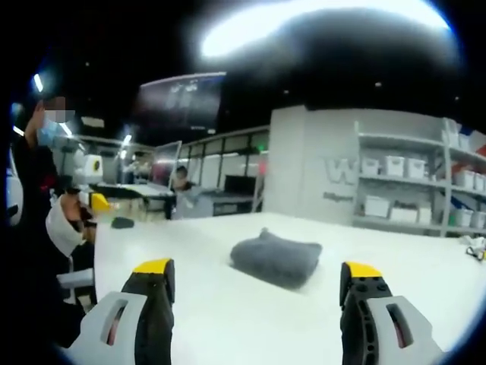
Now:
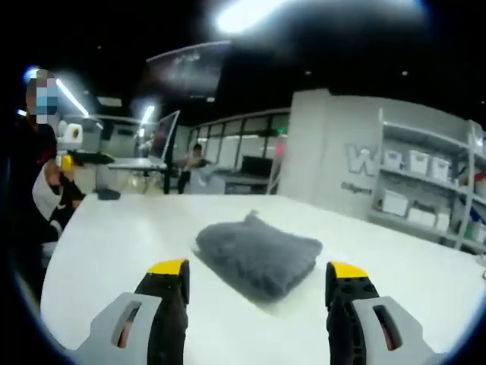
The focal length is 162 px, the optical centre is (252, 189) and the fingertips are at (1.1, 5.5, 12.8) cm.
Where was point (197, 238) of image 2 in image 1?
[231, 253]
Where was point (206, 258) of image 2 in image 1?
[243, 266]
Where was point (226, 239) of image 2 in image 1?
[257, 249]
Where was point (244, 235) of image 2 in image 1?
[266, 245]
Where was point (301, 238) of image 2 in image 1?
[306, 243]
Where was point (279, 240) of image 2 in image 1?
[291, 246]
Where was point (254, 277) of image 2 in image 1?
[285, 275]
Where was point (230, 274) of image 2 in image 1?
[269, 275]
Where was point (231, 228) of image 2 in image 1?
[254, 242]
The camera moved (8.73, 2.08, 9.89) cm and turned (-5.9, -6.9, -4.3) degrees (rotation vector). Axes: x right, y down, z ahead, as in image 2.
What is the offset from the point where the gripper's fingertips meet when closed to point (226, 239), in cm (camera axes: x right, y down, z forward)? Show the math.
Match in image 1: (257, 249)
Lens distortion: small
Without the rotation = (257, 249) rotated by (5.9, 6.9, 4.3) degrees = (272, 232)
Parallax in x = 272 − 226 = 46 px
Pixels from centre = 272 − 252 = 20 px
Depth = (focal length × move right − pixels from centre × move ahead) ÷ parallax = (162 × 8.73 − 20 × 9.89) ÷ 46 = (1414.26 − 197.8) ÷ 46 = 1216.46 ÷ 46 = 26.4 cm
Right of the camera ≈ -4.3 cm
Down from the camera ≈ 8.5 cm
Offset = (right, down, depth) − fingertips = (-4.3, 8.5, 26.4) − (1.1, 5.5, 12.8) = (-5.4, 3.0, 13.6) cm
Would closing now pinch that exact spot? no
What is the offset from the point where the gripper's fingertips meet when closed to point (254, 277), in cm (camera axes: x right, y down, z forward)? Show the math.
Match in image 1: (285, 275)
Lens distortion: too large to triangulate
Depth ≈ 20.1 cm
Right of the camera ≈ 0.4 cm
Down from the camera ≈ 12.3 cm
Offset = (right, down, depth) − fingertips = (0.4, 12.3, 20.1) − (1.1, 5.5, 12.8) = (-0.7, 6.8, 7.3) cm
Would closing now pinch that exact spot? no
